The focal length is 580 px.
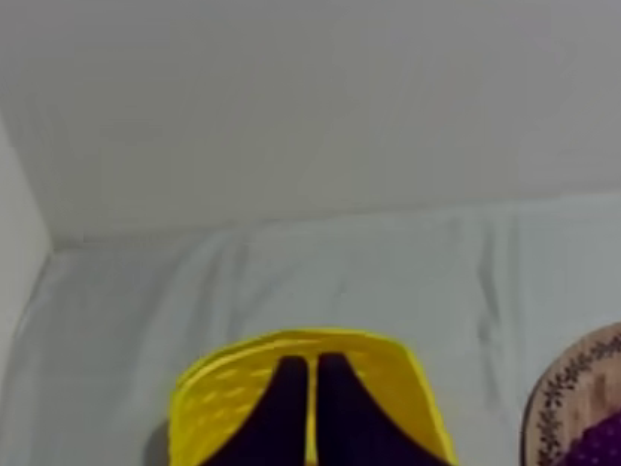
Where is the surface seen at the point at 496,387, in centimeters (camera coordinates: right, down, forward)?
(17.8, 14.7, 51.6)

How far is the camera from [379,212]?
74.7cm

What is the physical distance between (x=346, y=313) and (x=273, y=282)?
3.98 inches

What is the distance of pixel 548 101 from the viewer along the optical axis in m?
0.66

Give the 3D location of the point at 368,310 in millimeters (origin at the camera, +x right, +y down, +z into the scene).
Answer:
(62, 83, 613)

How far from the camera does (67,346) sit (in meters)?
0.63

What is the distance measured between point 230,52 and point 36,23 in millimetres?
237

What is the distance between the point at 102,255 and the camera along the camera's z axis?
75.2cm

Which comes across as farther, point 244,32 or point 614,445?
point 244,32

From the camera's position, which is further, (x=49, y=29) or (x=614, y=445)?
(x=49, y=29)

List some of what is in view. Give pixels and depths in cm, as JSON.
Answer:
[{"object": "pale wall", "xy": [393, 75], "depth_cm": 64.4}]

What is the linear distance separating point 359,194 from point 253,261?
0.16 m

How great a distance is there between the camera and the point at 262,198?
0.74 meters

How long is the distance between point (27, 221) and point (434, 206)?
1.762 ft

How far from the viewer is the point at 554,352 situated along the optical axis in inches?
21.30

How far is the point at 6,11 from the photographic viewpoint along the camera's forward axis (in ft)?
1.90

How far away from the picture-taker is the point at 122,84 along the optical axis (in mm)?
642

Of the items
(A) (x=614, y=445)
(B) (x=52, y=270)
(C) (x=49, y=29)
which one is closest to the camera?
(A) (x=614, y=445)
